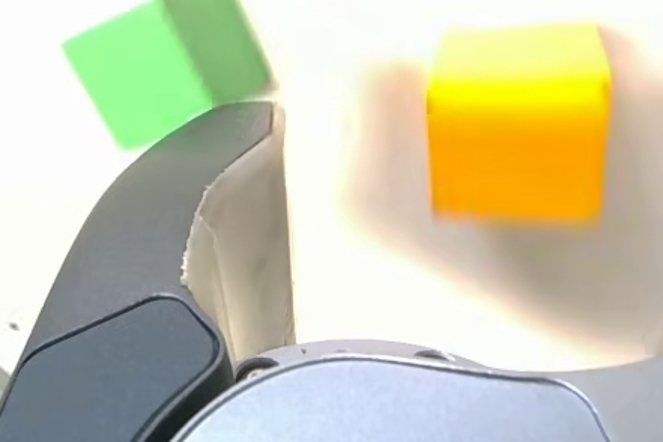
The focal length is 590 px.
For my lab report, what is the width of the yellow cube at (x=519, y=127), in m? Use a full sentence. The yellow cube at (x=519, y=127) is roughly 0.039m across.
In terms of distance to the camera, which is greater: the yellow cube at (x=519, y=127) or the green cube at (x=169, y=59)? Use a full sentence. For the yellow cube at (x=519, y=127) versus the green cube at (x=169, y=59), the deeper object is the green cube.
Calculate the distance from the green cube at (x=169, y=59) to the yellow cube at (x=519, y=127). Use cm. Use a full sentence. The green cube at (x=169, y=59) and the yellow cube at (x=519, y=127) sit about 9.2cm from each other.
